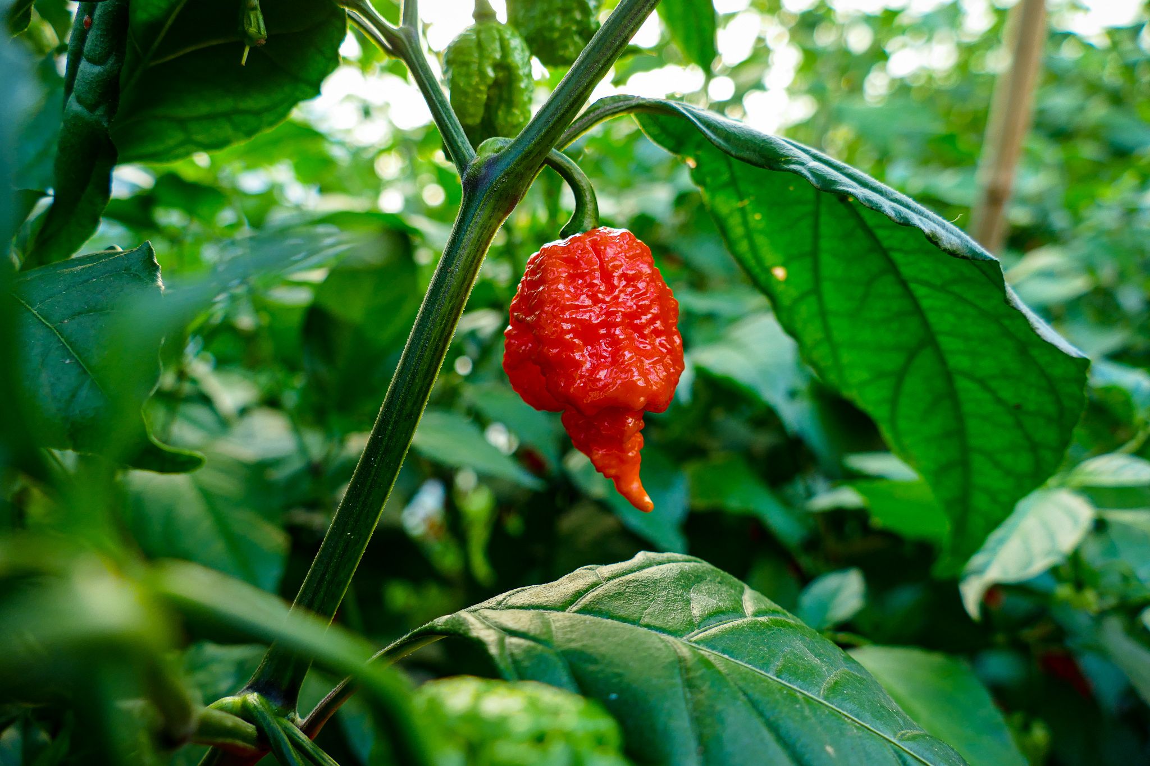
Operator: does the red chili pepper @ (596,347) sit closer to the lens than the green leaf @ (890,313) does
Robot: yes
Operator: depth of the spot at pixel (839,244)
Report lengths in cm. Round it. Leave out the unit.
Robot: 21
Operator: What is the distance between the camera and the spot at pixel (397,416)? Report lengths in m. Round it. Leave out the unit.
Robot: 0.18
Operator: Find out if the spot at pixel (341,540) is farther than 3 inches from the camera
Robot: yes
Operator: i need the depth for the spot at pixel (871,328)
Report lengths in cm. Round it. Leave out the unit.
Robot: 22
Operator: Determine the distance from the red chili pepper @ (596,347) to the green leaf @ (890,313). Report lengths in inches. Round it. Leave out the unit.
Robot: 3
